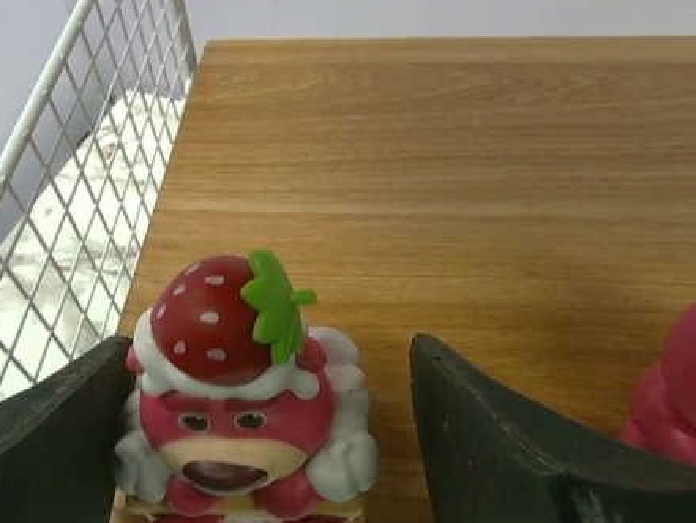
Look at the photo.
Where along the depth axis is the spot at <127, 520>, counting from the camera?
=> 0.134 m
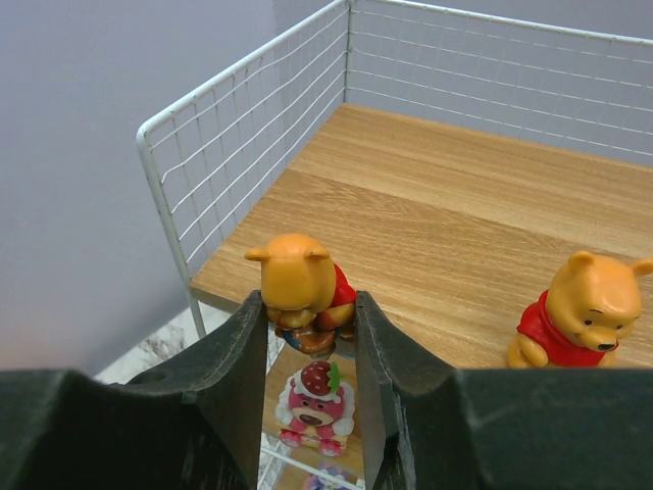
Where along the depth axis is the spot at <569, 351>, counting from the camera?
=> 0.125 m
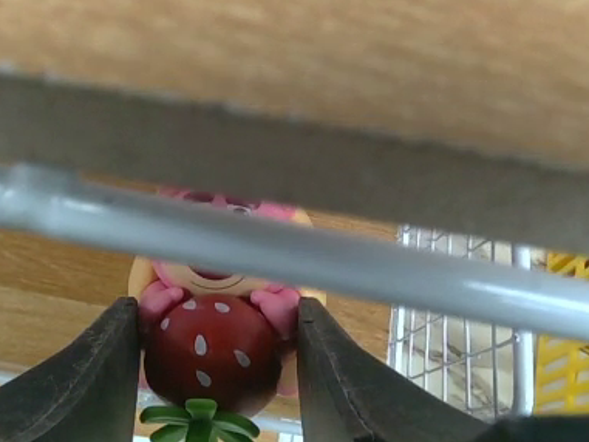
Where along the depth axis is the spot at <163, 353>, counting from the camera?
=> 0.131 m
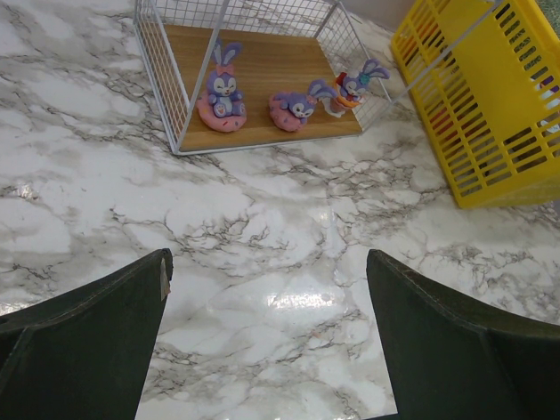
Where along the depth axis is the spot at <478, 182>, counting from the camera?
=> 0.544 m
